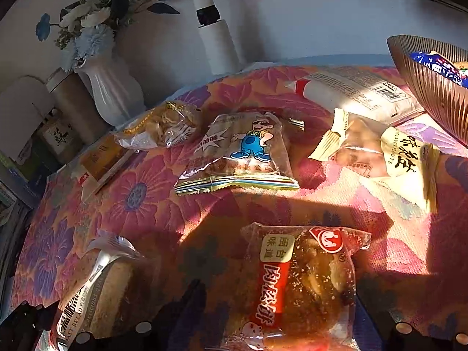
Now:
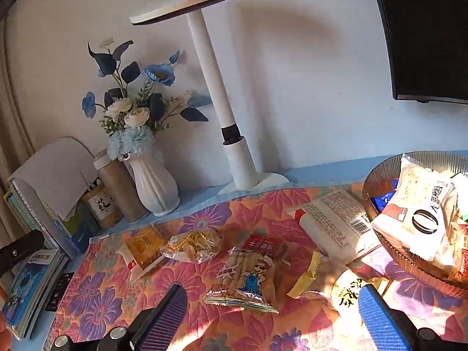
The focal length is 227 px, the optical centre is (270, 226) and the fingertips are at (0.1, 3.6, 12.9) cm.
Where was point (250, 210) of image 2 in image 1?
[235, 87]
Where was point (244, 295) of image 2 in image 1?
[239, 166]
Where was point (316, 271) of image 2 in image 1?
[345, 129]
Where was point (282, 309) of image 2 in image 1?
[300, 185]
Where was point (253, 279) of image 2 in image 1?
[253, 140]
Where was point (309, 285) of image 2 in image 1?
[340, 145]
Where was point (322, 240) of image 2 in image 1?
[341, 103]
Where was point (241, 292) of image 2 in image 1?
[235, 161]
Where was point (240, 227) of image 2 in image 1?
[223, 106]
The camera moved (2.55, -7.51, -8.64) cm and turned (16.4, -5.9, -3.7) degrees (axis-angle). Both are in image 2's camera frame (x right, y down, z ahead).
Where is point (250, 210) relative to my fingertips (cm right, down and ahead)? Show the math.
Match in image 1: (235, 87)
Lens distortion: too large to triangulate
Depth by eye ≈ 37.9 cm
Right of the camera = (x − centre x) × depth ÷ focal length = (250 − 270) × 37.9 ÷ 227 = -3.3 cm
Down from the camera = (y − centre y) × depth ÷ focal length = (210 − 226) × 37.9 ÷ 227 = -2.7 cm
From the fingertips = (right, down, depth) − fingertips = (-3.3, -2.7, 37.9) − (0.1, 3.6, 12.9) = (-3.4, -6.3, 25.0) cm
Would the fingertips close on that exact spot? no
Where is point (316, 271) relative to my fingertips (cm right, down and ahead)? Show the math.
Match in image 1: (345, 129)
Lens distortion: too large to triangulate
Depth by eye ≈ 25.2 cm
Right of the camera ≈ 5.3 cm
Down from the camera ≈ 5.1 cm
From the fingertips = (right, down, depth) − fingertips = (5.3, 5.1, 25.2) − (0.1, 3.6, 12.9) = (5.2, 1.5, 12.3) cm
Would the fingertips close on that exact spot? no
